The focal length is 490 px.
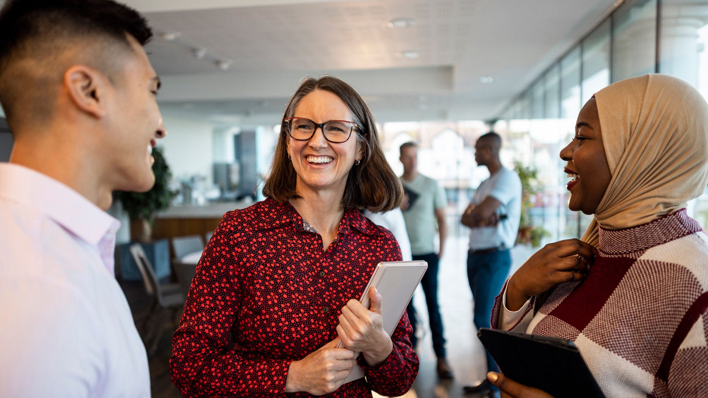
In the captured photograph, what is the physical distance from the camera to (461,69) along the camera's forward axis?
664 cm

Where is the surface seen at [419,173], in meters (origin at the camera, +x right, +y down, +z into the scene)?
(0.63, -0.24, 4.68)

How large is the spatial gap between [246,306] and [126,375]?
66 centimetres

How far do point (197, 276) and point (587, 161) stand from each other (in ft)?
3.29

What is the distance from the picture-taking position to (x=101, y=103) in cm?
70

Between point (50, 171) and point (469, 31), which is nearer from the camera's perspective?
point (50, 171)

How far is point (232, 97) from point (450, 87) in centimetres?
362

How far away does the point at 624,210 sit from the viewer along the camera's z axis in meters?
1.03

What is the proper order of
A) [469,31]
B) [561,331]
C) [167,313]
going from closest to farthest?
[561,331], [469,31], [167,313]

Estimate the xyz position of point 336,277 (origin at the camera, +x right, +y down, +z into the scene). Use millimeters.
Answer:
(-51, 223, 1397)

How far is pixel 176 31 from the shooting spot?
15.4 feet

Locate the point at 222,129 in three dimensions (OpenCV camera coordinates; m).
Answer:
(-3.93, -2.08, 14.64)

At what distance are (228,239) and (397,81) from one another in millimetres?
7067

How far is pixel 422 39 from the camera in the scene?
5129mm

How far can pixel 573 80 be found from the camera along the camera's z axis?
539 cm

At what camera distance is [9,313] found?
0.57 metres

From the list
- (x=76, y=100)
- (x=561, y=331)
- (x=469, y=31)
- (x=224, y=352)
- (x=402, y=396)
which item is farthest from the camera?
(x=469, y=31)

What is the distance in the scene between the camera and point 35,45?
679mm

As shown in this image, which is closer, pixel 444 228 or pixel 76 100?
pixel 76 100

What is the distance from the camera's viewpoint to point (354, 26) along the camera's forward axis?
4605 mm

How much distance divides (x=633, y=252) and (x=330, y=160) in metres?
0.83

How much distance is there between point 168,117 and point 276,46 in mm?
7483

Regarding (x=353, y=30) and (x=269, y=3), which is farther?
(x=353, y=30)
